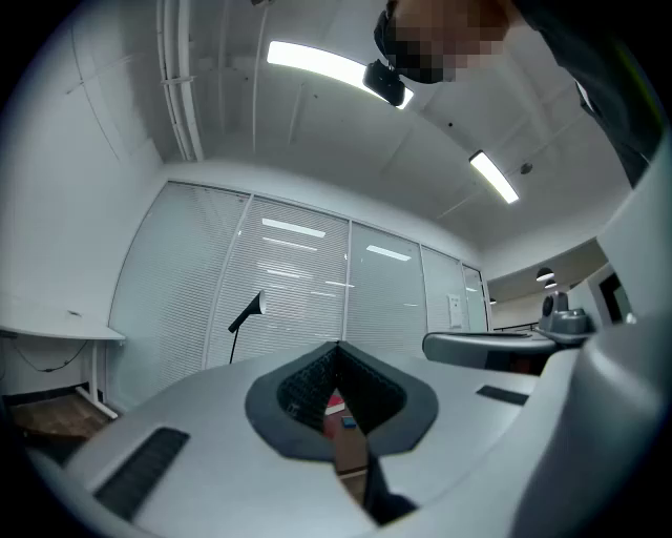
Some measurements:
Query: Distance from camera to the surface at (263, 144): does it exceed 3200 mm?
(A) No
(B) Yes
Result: A
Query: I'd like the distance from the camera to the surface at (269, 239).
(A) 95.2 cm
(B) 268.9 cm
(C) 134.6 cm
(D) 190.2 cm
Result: C
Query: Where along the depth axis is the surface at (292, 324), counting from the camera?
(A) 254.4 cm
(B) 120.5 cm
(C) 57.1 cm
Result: B
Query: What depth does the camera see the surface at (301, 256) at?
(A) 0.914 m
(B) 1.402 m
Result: B
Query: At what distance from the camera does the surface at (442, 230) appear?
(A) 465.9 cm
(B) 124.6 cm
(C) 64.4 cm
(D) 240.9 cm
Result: D
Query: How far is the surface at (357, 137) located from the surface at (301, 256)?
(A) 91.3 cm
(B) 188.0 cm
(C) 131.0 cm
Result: B
